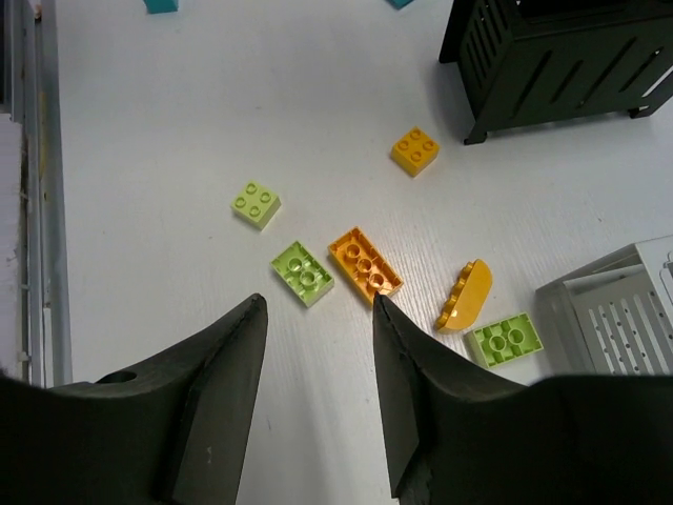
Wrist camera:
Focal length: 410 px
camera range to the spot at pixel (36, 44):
457 millimeters
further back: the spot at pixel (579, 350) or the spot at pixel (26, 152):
The spot at pixel (26, 152)
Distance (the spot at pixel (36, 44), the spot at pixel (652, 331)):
632 millimeters
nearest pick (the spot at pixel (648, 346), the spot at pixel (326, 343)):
The spot at pixel (648, 346)
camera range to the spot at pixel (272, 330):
352 millimeters
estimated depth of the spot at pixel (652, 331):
238 millimeters
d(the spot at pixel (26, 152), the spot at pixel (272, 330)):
315 millimeters
